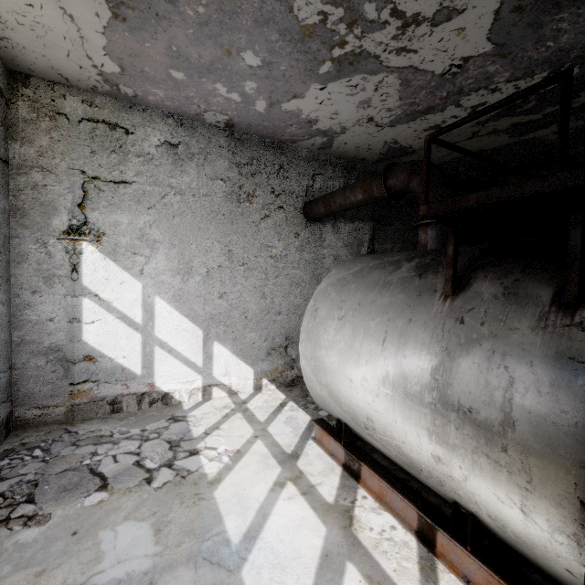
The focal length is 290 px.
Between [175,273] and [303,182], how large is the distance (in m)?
4.43

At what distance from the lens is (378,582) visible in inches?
121

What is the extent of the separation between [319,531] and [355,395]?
171cm

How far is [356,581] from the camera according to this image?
3.08 m

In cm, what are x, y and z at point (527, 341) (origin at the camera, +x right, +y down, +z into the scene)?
(198, 41, 246)

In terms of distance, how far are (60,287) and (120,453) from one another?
353cm

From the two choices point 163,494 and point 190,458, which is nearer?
point 163,494

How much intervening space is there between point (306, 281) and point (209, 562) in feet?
21.5

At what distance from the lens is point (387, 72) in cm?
525

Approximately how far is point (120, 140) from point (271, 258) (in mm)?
4331

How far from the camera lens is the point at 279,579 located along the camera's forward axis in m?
3.08

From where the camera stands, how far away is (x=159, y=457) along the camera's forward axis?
4.96 meters

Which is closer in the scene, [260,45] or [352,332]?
[352,332]

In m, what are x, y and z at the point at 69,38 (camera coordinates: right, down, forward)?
(-3.58, -4.09, 4.71)

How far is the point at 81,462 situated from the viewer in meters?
4.73

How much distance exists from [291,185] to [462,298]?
6.31m

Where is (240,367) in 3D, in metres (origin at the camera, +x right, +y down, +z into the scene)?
(-1.40, 2.04, 7.91)

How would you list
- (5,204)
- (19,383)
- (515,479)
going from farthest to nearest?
(19,383) → (5,204) → (515,479)

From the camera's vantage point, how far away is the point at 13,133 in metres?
5.53

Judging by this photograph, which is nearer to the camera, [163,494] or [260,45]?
[163,494]

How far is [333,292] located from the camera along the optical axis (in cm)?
513

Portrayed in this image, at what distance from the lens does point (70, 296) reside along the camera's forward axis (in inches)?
239

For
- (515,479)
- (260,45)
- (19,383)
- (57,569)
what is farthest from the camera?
(19,383)
